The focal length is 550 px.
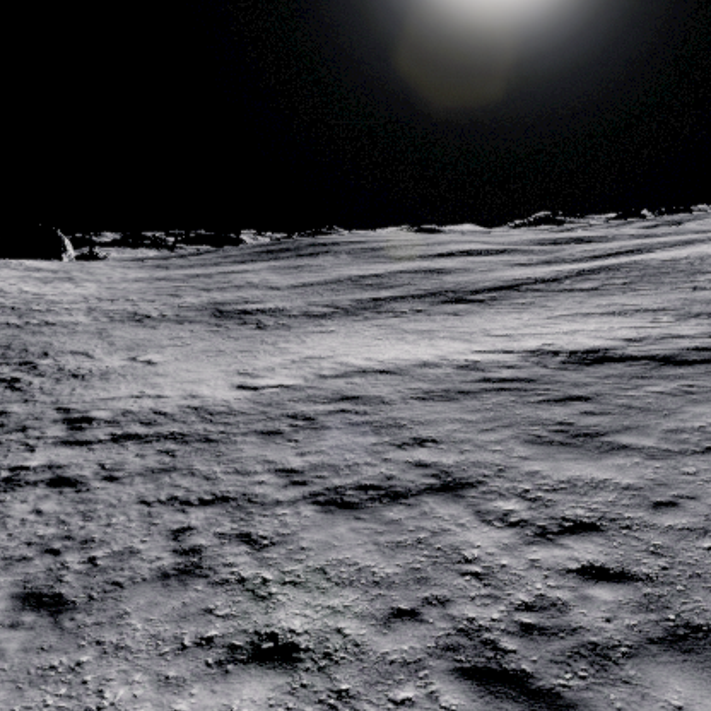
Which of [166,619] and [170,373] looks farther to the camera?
[170,373]

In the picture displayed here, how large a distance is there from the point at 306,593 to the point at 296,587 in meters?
0.21

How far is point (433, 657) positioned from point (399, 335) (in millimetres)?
18841

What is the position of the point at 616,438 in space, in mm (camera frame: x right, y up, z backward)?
(4874, -1530, -10057)

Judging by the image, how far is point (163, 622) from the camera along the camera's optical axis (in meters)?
6.53

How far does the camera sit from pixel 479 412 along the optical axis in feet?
41.0

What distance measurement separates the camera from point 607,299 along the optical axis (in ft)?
80.9

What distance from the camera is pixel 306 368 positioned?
19.1 meters

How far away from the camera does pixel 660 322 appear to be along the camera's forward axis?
63.0ft

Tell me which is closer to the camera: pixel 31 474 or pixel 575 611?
pixel 575 611

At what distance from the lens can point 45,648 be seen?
637cm

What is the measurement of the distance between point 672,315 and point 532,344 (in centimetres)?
580

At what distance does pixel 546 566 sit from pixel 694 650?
68.4 inches

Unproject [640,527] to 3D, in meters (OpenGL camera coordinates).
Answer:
(3.72, -2.22, -7.07)

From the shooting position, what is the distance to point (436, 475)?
9.44m

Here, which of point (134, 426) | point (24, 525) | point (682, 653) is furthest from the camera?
point (134, 426)

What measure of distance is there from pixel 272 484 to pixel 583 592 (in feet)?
18.3

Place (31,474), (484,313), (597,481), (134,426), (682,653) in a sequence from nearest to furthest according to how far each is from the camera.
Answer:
(682,653)
(597,481)
(31,474)
(134,426)
(484,313)

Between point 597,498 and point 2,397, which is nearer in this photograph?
point 597,498

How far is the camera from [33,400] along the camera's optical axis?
1849 centimetres

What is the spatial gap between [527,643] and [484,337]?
1662 cm

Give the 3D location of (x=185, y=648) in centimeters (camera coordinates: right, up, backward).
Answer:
(-178, -309, -605)

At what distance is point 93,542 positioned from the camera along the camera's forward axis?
8.64 meters
